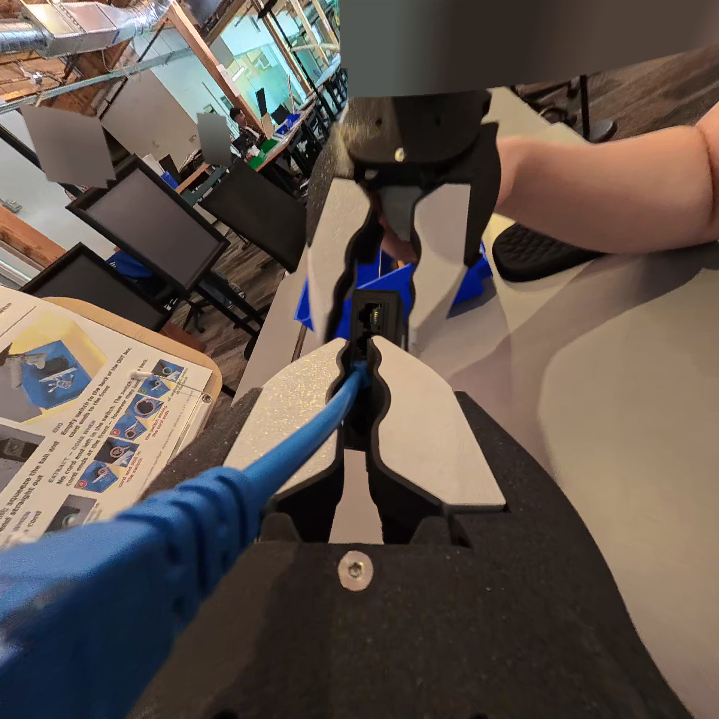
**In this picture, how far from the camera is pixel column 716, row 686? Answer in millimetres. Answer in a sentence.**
It's about 165 millimetres away.

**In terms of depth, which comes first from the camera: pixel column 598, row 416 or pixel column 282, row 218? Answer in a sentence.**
Pixel column 598, row 416 is in front.

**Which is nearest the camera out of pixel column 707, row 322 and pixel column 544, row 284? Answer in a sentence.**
The nearer one is pixel column 707, row 322.

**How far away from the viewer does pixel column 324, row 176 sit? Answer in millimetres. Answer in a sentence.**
Its depth is about 168 millimetres.

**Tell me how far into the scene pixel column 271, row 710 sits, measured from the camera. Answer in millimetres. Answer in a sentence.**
It's roughly 37 millimetres from the lens.

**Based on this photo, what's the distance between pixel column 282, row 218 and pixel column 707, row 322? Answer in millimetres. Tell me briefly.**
Estimated: 1436 millimetres.

